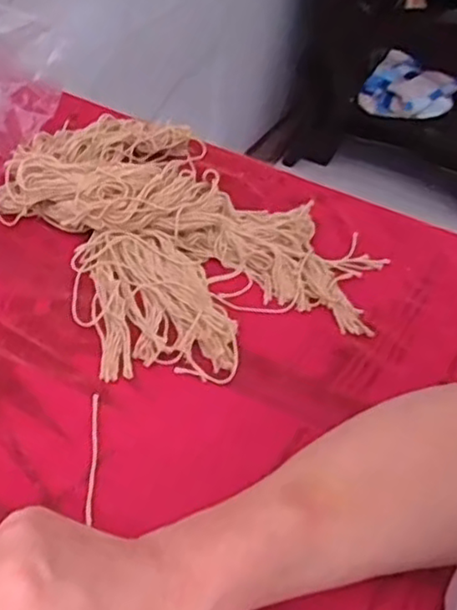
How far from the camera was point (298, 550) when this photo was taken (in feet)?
1.05

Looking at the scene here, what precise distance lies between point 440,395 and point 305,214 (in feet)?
0.72

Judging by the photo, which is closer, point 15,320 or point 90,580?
point 90,580

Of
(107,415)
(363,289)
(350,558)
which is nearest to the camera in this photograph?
(350,558)

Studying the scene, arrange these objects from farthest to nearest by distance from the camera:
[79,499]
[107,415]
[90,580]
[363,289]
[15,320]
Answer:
[363,289] > [15,320] > [107,415] > [79,499] > [90,580]

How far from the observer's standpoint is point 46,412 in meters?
0.41

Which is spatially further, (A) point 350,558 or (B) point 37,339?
(B) point 37,339

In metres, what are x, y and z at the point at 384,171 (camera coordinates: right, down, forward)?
(0.457, -0.392, 1.964)

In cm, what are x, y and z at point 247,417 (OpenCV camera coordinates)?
(1.2, 7.0, 42.9)

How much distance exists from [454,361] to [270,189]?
22.5 cm

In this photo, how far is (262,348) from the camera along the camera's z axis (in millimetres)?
470

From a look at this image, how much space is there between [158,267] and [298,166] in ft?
5.55

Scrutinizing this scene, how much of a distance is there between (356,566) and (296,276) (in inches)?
9.10

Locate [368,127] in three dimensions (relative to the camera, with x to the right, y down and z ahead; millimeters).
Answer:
(455, -575, 2162)

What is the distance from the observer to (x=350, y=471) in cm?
34.8

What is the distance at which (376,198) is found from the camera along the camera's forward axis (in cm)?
202.8

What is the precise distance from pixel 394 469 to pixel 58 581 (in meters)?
0.17

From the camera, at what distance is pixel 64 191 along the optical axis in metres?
0.52

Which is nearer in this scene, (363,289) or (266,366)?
(266,366)

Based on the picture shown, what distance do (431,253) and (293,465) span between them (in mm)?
274

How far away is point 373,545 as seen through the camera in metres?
0.33

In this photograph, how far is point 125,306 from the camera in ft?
1.57

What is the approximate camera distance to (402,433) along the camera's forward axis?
356 millimetres
